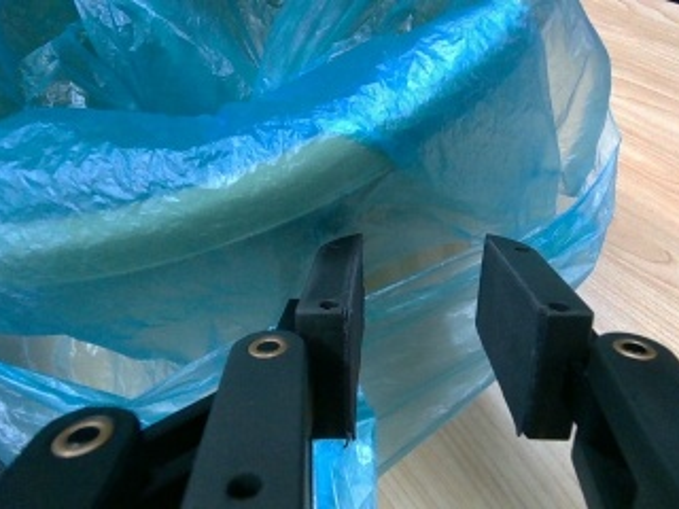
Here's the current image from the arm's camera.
Query: I want the one farther from the camera, the surface at 340,418 or the surface at 414,452.
Result: The surface at 414,452 is more distant.
Query: Tell me how far into the scene the surface at 291,344 sits, measured from the camera. Give it in millimetres.
Result: 71 millimeters or so.
Query: Give me the range from the camera to the surface at 232,189. Give it in millimetres.
Result: About 92 millimeters.
Query: Report the depth value at the surface at 47,249. Give it in millimetres.
Result: I'd estimate 95 millimeters.
Query: How far is the surface at 291,344 from the surface at 414,452 (millimetres)?
Result: They're about 190 millimeters apart.
Query: Estimate the distance between the camera and the surface at 656,39. Give it in millimetres.
Result: About 379 millimeters from the camera.
